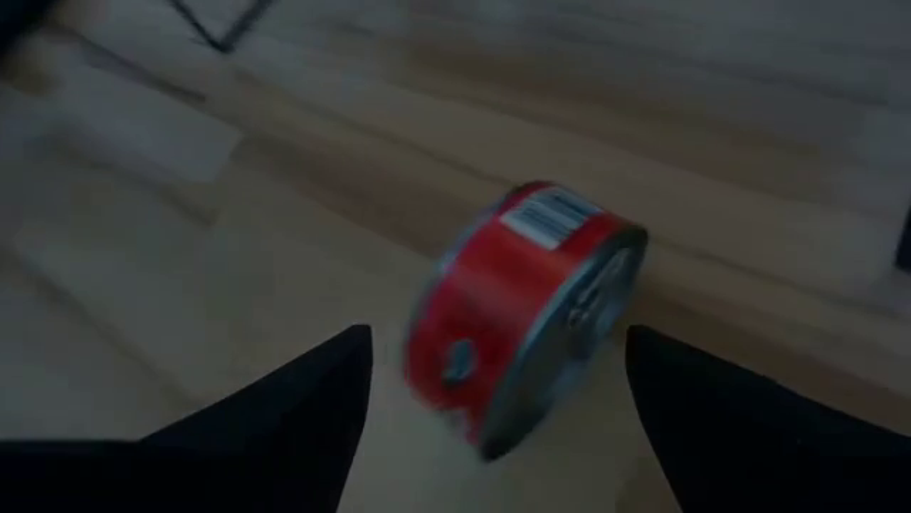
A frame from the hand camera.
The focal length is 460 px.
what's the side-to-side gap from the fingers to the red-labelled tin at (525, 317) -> right: 0.6 cm
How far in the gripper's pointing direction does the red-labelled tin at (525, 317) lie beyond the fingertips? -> ~0.5 cm
